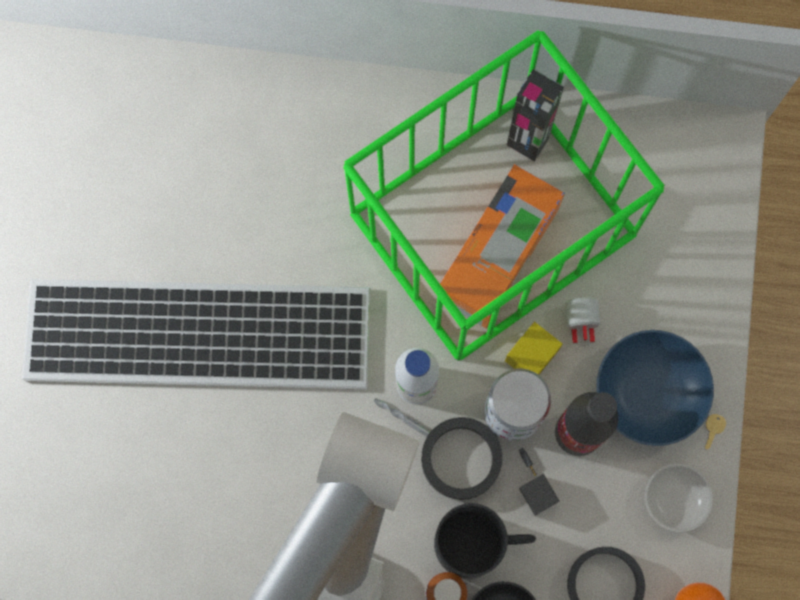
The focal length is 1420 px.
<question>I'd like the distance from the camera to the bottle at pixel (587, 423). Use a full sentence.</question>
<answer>The photo places the bottle at pixel (587, 423) at a depth of 1.61 metres.</answer>
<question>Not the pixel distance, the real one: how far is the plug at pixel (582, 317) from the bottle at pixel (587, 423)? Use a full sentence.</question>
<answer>The vector from the plug at pixel (582, 317) to the bottle at pixel (587, 423) has a length of 0.20 metres.</answer>
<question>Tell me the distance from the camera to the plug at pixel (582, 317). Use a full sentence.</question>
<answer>In camera coordinates, the plug at pixel (582, 317) has a depth of 1.77 metres.</answer>
